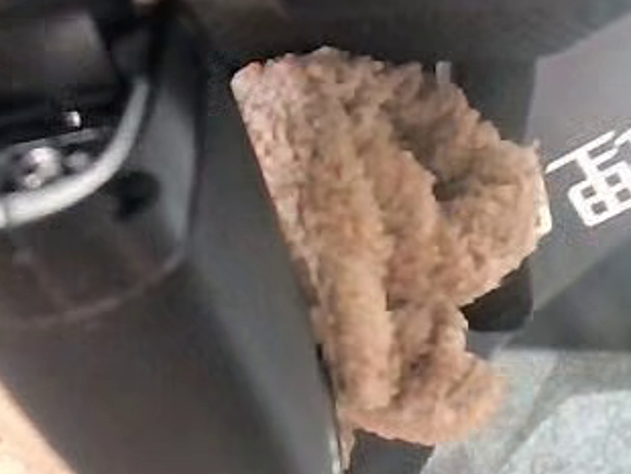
What's the camera depth reading for point (288, 283)? No need to be exact.
3 inches
Depth reading at point (283, 182)?
A: 4 inches B: 2 inches
A: 4 inches
Point (613, 354) to point (283, 182), how far?
A: 25 inches B: 5 inches C: 2 inches D: 12 inches
B: 5 inches
